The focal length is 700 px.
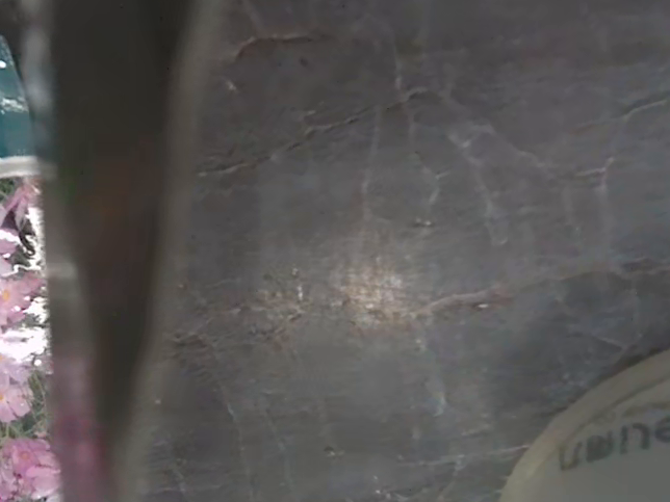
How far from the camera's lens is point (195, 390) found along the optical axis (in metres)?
0.160

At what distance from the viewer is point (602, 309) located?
0.521 feet

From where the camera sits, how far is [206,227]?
0.144m

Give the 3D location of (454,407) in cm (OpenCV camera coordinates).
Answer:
(2.3, 3.2, 16.6)

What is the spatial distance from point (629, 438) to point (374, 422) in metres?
0.047

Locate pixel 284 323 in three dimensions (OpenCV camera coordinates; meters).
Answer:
(-0.012, 0.015, 0.154)

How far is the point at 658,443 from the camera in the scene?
152mm

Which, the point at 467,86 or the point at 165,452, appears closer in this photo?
the point at 467,86

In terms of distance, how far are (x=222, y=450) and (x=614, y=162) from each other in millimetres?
96

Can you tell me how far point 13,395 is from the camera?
0.153 m

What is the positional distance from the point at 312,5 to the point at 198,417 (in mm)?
87

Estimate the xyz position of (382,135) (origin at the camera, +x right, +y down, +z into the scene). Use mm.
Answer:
(7, -20, 140)

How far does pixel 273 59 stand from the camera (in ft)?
0.434

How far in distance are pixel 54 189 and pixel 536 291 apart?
0.098 meters

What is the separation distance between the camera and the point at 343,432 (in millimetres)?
166

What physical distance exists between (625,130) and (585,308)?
33 mm

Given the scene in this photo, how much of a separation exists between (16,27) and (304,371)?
0.091 metres

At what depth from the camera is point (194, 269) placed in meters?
0.148

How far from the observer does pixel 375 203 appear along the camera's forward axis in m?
0.145

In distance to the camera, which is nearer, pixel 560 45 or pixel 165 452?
pixel 560 45
